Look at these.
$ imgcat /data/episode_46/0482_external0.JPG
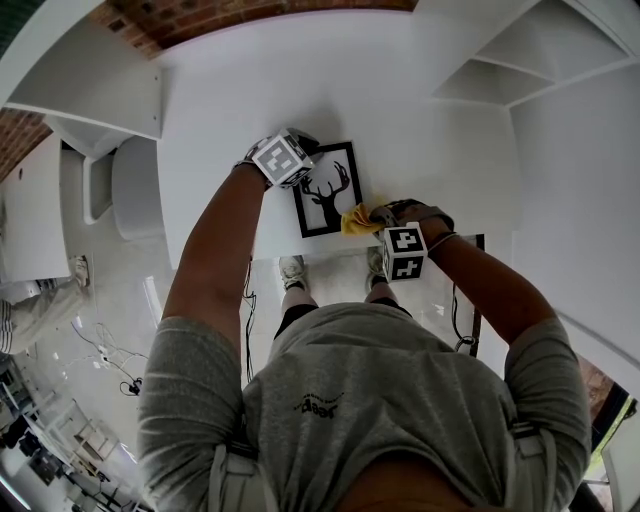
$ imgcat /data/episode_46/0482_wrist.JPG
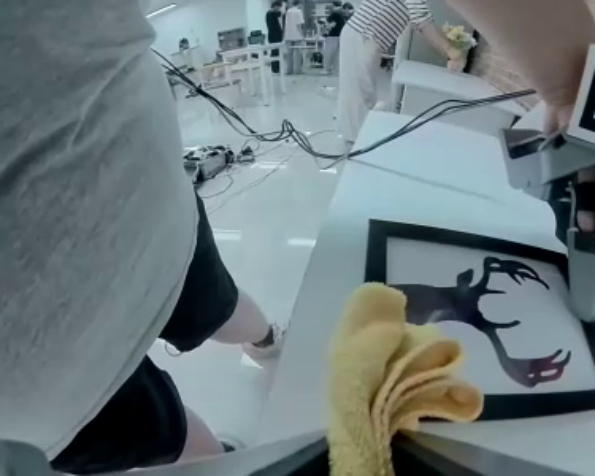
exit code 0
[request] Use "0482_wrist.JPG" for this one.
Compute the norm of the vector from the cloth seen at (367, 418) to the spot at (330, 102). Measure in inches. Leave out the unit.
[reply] 131.4
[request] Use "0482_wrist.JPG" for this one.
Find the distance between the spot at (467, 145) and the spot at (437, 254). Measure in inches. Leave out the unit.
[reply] 11.3
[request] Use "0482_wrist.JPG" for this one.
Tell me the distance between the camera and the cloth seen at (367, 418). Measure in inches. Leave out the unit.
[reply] 2.8
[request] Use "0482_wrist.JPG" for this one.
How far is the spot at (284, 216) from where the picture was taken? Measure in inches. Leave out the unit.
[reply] 55.5
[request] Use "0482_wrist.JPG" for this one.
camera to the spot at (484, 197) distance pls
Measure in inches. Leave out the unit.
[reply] 8.7
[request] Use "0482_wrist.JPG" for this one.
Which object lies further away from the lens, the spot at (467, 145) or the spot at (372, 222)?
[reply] spot at (467, 145)
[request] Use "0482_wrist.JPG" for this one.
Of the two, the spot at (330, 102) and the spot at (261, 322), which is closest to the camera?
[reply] spot at (261, 322)
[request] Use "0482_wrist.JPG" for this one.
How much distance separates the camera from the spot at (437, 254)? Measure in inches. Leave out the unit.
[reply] 6.5
